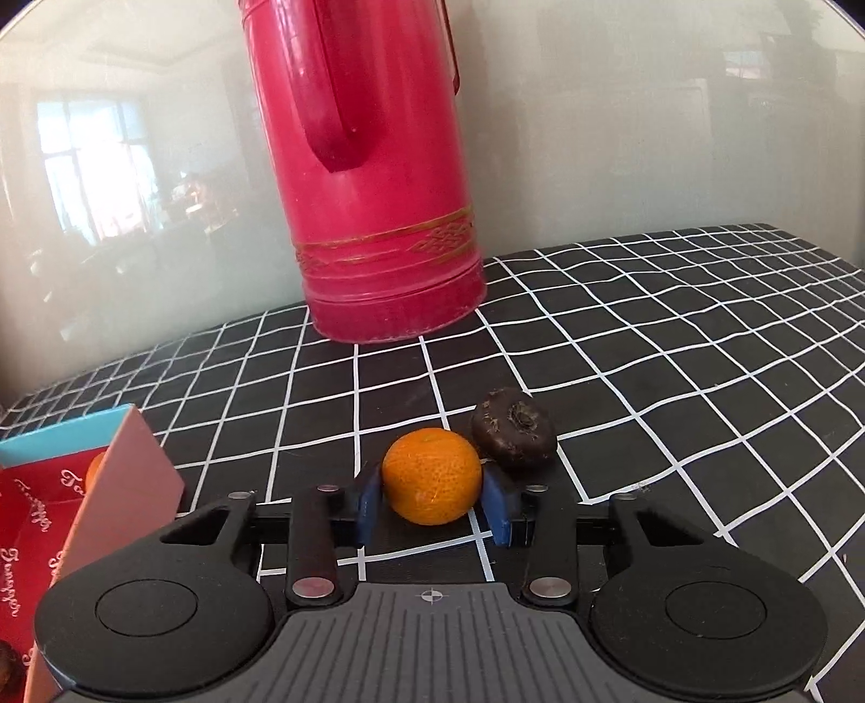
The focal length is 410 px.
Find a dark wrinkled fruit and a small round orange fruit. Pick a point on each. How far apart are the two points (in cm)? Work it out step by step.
Dark wrinkled fruit: at (512, 428), depth ≈ 15.7 cm
Small round orange fruit: at (431, 469), depth ≈ 13.4 cm
Difference across the image ≈ 3.4 cm
Depth difference = 15.7 - 13.4 = 2.3 cm
Total distance = √(difference across the image² + depth difference²) = √(3.4² + 2.3²) = 4.1 cm
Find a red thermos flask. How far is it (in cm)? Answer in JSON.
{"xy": [356, 81], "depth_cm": 18.1}
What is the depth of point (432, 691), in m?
0.039
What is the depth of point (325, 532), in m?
0.079
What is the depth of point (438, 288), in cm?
27.0
